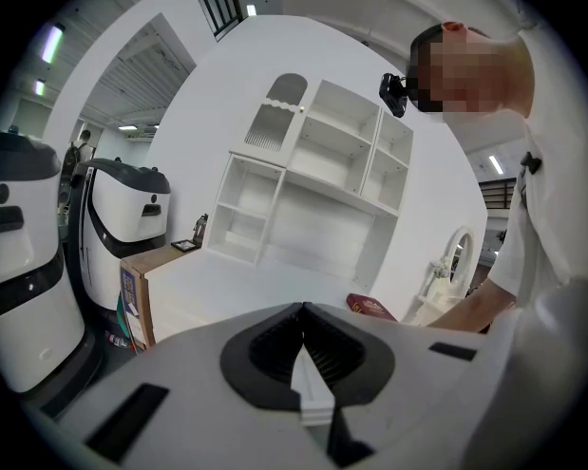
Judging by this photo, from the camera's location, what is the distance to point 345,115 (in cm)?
81.5

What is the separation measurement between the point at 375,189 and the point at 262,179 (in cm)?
81.1

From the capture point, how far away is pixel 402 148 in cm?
75.5

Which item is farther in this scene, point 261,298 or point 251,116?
point 251,116

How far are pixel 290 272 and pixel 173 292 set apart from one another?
56.0cm

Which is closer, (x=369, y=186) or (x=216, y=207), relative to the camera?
(x=216, y=207)

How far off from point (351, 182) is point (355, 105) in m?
0.541

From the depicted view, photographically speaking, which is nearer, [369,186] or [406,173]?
[406,173]

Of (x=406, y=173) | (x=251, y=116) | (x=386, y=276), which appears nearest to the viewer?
(x=251, y=116)

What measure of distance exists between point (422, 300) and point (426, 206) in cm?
85.9

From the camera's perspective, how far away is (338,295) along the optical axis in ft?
2.164

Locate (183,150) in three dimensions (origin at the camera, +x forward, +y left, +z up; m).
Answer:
(0.891, 0.887, 0.672)

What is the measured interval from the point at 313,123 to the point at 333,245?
30.71 inches

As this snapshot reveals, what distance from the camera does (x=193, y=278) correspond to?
1.370ft

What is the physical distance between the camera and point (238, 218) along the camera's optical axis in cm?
94.8

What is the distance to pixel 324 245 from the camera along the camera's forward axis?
990 millimetres

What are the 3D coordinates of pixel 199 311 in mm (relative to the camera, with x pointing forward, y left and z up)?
(345, 272, -222)

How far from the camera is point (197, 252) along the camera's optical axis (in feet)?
2.023

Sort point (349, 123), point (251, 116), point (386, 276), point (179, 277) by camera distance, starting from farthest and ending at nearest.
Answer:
point (386, 276), point (349, 123), point (251, 116), point (179, 277)

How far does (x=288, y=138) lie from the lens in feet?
2.002

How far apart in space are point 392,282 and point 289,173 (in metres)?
1.165

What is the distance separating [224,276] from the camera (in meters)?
0.510

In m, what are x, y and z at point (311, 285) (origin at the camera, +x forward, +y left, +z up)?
(0.701, -0.086, -0.256)
